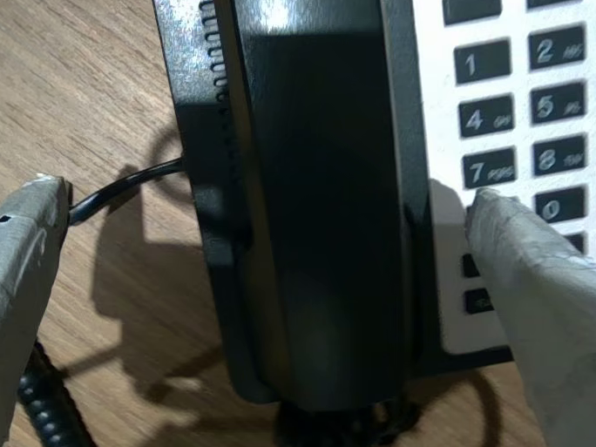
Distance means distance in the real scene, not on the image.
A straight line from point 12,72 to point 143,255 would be 0.086 m long.
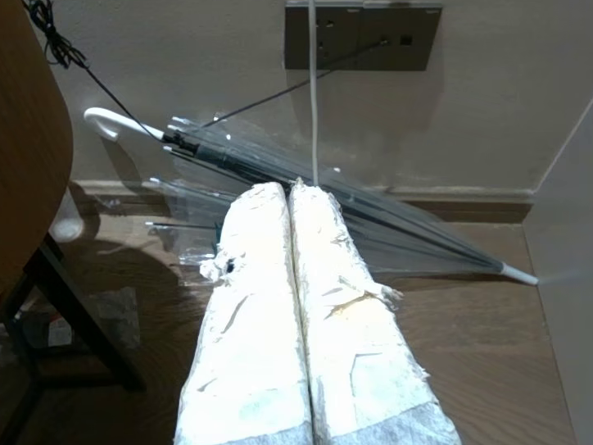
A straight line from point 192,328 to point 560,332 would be 0.546 m long.
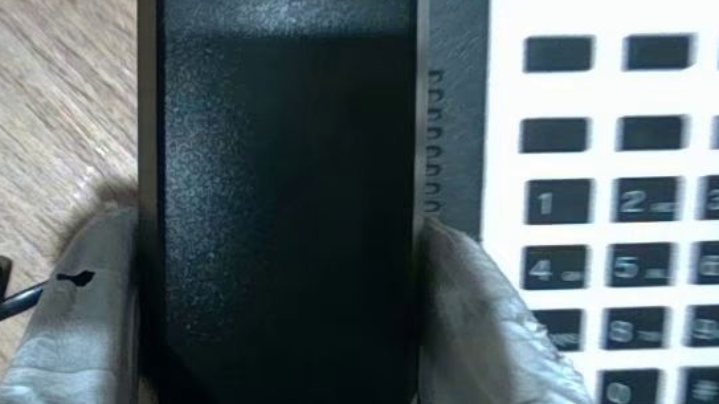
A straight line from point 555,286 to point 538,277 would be 0.005 m long.
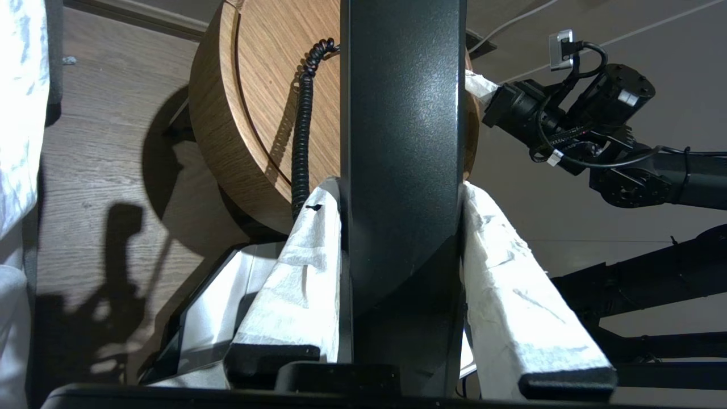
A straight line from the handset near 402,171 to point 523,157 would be 1.117 m long.
